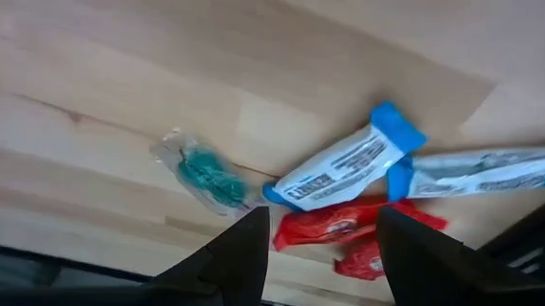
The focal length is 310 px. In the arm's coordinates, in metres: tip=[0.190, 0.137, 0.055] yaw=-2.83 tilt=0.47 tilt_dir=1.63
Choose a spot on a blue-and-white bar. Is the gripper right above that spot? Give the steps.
Blue-and-white bar: at (346, 167)
Spot straight below the gripper: (339, 114)
Offset right in the image ≈ 0.006 m
Offset up in the image ≈ -0.023 m
Image right, in the arm's axes = (cos(yaw), sin(yaw)) = (cos(-2.83), sin(-2.83)) = (-0.952, -0.307)
Image up, in the arm's axes = (-sin(yaw), cos(yaw)) = (0.307, -0.952)
Move = offset right * image right + offset up * image up = 0.006 * (-0.952, -0.307) + (-0.023) * (0.307, -0.952) = (-0.013, 0.020) m
Goal = tip + move = (0.190, 0.137) + (-0.013, 0.020) = (0.177, 0.157) m
Length of the move = sqrt((-0.013)^2 + 0.020^2) = 0.024 m
Lined up (within 0.02 m)? 0.024 >= 0.02, so no
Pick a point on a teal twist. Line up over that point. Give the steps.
Teal twist: at (208, 172)
Spot straight below the gripper: (339, 114)
Offset right in the image ≈ -0.072 m
Offset up in the image ≈ -0.040 m
Image right, in the arm's axes = (cos(yaw), sin(yaw)) = (cos(-2.83), sin(-2.83)) = (-0.952, -0.307)
Image up, in the arm's axes = (-sin(yaw), cos(yaw)) = (0.307, -0.952)
Move = offset right * image right + offset up * image up = -0.072 * (-0.952, -0.307) + (-0.040) * (0.307, -0.952) = (0.056, 0.060) m
Goal = tip + move = (0.190, 0.137) + (0.056, 0.060) = (0.246, 0.197) m
Length of the move = sqrt(0.056^2 + 0.060^2) = 0.082 m
Lined up to begin with (within 0.02 m)? 0.082 >= 0.02, so no
